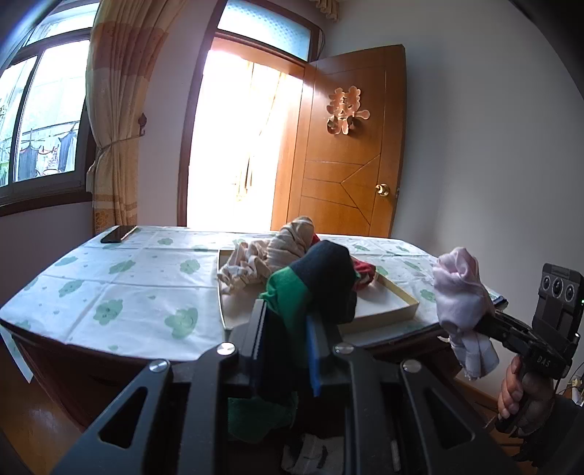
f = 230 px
Question: How far off is the surface at (356, 152) from whoever took this picture?
1. 102.9 centimeters 2. 54.2 centimeters
Answer: 1

Question: I'm trying to figure out if the surface at (217, 143) or the surface at (405, 90) is closer to the camera. Which?
1. the surface at (405, 90) 2. the surface at (217, 143)
Answer: 1

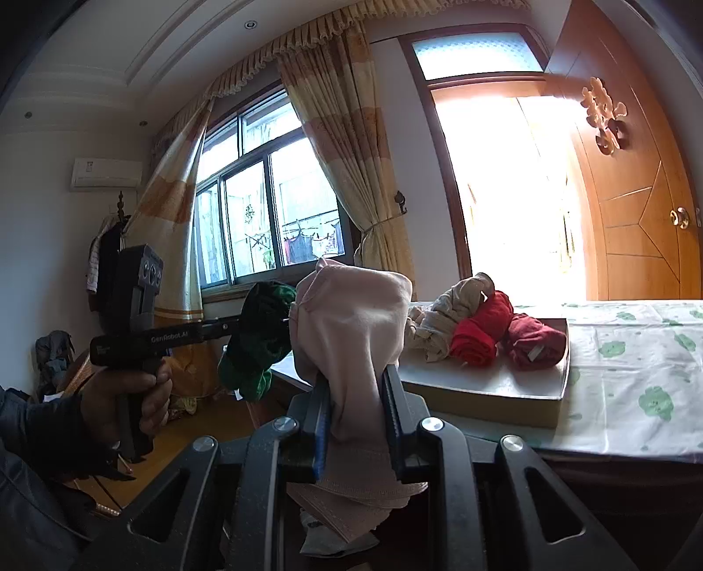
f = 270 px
Question: How far off is the surface at (534, 439) from whoever took this picture?
1. 14.6 centimeters 2. 32.2 centimeters 3. 21.7 centimeters 4. 47.8 centimeters
Answer: 1

Question: I'm trying to figure out if the surface at (194, 258) or the surface at (416, 283) is closer to the camera. Which?
1. the surface at (194, 258) 2. the surface at (416, 283)
Answer: 2

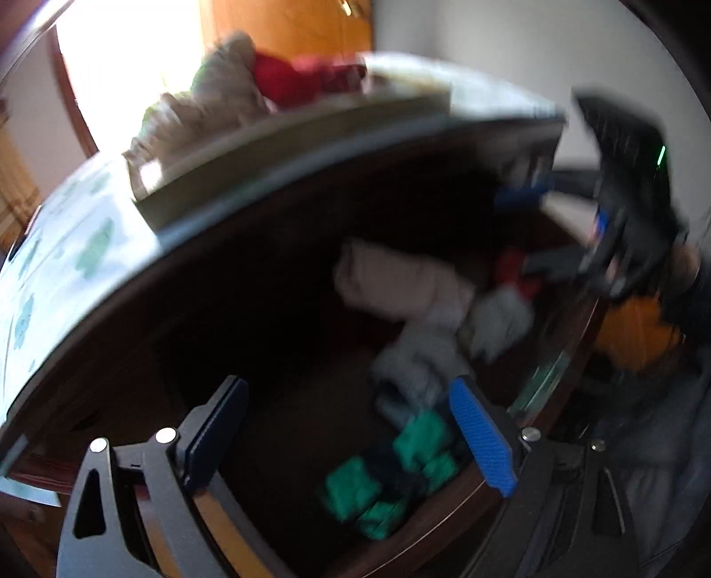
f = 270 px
Question: How far off is the surface at (349, 365) from whoever took this picture?
1. 12.9 centimeters 2. 22.6 centimeters
Answer: 2

Question: I'm trying to figure out if the surface at (358, 187) or the surface at (509, 132) is closer to the camera. Which?
1. the surface at (358, 187) 2. the surface at (509, 132)
Answer: 1

